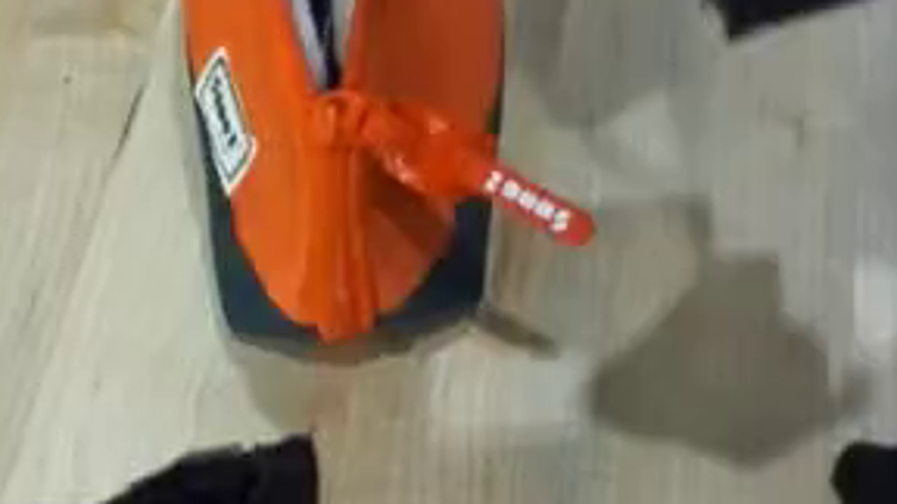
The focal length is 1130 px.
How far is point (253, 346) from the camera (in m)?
0.336
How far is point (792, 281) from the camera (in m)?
0.323
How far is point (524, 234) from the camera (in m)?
0.340
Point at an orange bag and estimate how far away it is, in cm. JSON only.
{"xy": [353, 172], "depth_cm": 26.4}
